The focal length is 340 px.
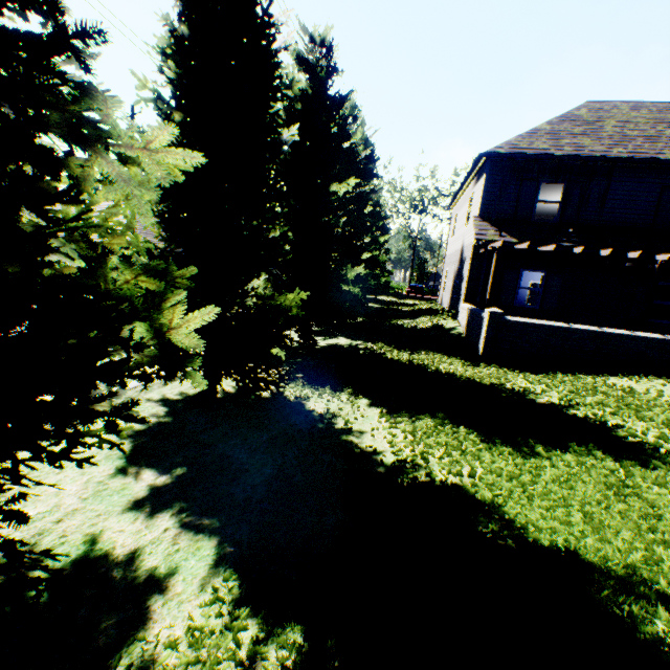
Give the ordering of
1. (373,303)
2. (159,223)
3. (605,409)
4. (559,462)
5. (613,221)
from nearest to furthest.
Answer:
(559,462) → (159,223) → (605,409) → (613,221) → (373,303)

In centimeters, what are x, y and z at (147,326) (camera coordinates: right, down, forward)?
(-148, -7, 264)

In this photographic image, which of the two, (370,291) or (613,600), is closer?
(613,600)

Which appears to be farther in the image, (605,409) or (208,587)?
(605,409)

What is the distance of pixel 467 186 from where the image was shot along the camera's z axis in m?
17.8

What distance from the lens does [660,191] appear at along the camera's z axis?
12.8 metres

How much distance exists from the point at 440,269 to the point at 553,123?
57.3 m

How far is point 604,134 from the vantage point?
14.1 meters

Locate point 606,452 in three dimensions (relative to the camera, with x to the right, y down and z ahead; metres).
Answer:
(4.12, 1.79, 5.08)

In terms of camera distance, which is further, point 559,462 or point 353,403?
point 353,403

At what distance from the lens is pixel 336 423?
681 centimetres

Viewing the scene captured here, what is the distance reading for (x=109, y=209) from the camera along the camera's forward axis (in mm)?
3742

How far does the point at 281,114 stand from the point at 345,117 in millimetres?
10909

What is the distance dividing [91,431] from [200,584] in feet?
6.87

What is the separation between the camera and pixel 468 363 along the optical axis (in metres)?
10.3

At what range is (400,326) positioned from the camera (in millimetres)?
15961

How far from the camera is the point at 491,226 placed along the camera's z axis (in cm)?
1368

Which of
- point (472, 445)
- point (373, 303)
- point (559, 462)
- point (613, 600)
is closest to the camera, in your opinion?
point (613, 600)

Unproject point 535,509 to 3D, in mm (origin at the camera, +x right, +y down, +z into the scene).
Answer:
(2305, 2004, 3852)

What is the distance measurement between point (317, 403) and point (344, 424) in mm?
1289

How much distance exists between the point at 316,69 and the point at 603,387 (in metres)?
12.4

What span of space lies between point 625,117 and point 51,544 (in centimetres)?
2339

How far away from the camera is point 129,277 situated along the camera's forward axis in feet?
6.67
